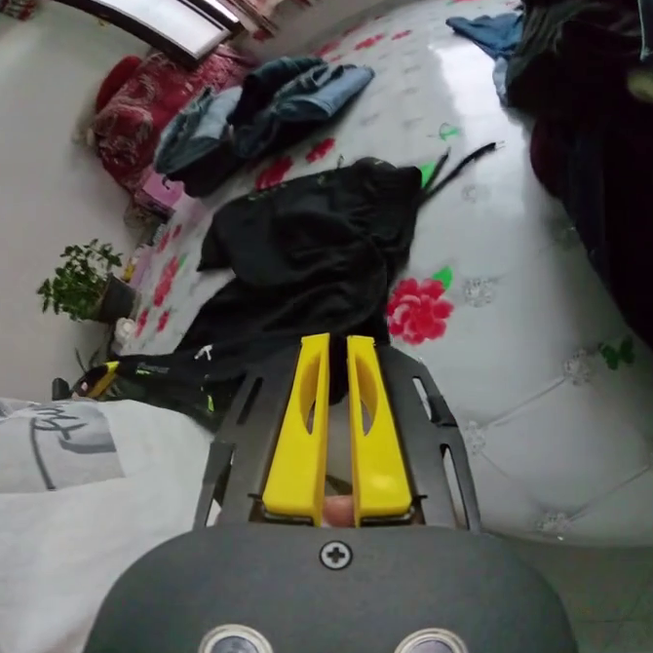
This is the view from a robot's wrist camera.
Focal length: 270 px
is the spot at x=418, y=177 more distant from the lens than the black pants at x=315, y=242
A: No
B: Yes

A: No

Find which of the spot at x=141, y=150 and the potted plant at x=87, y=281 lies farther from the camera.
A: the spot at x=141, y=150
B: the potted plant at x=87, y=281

A: the spot at x=141, y=150

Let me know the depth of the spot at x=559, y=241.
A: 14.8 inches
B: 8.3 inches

B: 8.3 inches

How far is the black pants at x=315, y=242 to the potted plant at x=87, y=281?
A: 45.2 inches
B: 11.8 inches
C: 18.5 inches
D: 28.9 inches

A: 45.2 inches

